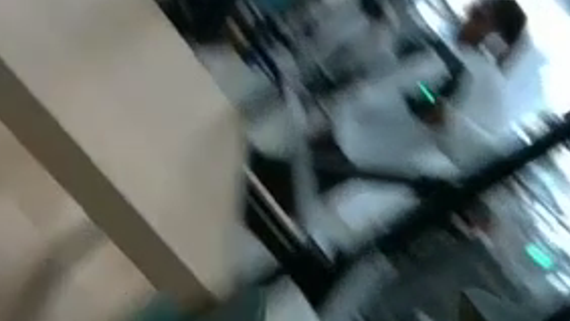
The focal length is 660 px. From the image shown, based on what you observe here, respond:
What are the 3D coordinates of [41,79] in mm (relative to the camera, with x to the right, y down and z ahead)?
(-67, -22, 184)

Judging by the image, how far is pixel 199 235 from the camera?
217 mm

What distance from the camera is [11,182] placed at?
1.356ft

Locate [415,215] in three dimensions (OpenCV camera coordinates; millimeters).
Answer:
(168, 71, 836)

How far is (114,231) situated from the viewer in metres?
0.187

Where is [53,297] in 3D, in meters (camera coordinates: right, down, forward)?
(-0.134, 0.080, 0.380)

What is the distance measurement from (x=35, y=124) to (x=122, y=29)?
110 mm

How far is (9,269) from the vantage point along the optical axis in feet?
1.185

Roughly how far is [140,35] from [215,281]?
0.457ft

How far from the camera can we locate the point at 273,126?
0.748 meters

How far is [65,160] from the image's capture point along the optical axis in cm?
18.1

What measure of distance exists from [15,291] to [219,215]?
0.171 m

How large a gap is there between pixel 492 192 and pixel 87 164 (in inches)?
27.09

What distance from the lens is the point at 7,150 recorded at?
16.97 inches

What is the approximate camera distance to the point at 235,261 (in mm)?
229

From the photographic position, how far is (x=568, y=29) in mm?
3882
